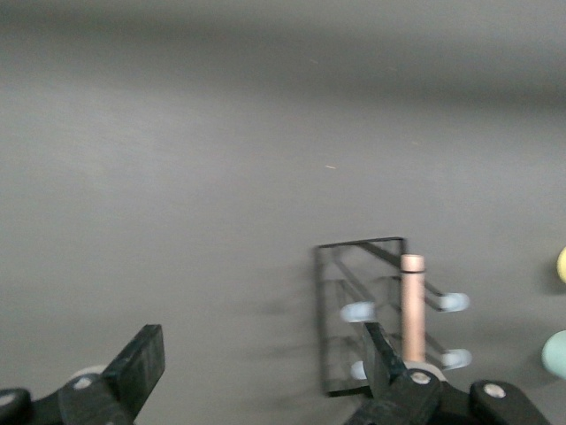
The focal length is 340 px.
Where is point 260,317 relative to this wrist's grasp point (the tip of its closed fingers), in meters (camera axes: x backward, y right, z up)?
(-0.334, -0.026, -0.085)

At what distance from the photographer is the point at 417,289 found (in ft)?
1.067

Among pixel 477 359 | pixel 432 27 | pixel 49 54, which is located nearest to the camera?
pixel 49 54

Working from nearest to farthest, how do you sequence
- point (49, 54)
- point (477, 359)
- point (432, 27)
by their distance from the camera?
point (49, 54) < point (432, 27) < point (477, 359)

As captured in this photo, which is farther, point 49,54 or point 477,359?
point 477,359

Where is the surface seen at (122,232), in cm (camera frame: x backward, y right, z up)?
(-47.4, -22.7, -2.2)

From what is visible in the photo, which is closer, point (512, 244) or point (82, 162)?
point (82, 162)

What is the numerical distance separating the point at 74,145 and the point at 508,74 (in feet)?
2.088

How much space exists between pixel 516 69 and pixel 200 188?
1.653ft

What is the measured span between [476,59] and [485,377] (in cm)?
48.7

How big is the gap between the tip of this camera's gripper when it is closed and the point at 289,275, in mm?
336

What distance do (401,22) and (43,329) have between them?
2.192ft

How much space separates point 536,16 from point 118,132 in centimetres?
63.3

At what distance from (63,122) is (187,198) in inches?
7.61

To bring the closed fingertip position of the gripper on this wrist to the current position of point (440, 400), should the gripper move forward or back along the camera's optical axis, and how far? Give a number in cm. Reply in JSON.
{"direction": "back", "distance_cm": 6.6}

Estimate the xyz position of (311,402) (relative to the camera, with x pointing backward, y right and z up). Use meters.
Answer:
(-0.510, 0.039, -0.278)

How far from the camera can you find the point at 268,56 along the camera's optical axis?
0.479 meters

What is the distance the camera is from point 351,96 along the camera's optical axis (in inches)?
19.44

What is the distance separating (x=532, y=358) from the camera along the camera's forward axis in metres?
0.538

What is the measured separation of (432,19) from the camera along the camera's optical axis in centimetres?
49.7

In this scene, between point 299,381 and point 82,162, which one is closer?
point 82,162

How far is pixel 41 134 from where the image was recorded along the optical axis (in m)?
0.458

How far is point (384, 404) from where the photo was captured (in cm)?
8.7

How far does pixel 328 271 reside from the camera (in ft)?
1.650

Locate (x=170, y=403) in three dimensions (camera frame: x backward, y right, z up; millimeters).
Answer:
(-491, -167, -270)

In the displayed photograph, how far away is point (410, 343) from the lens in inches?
13.13

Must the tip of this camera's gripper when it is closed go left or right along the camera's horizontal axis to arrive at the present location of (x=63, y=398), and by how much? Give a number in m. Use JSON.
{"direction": "left", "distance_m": 0.054}
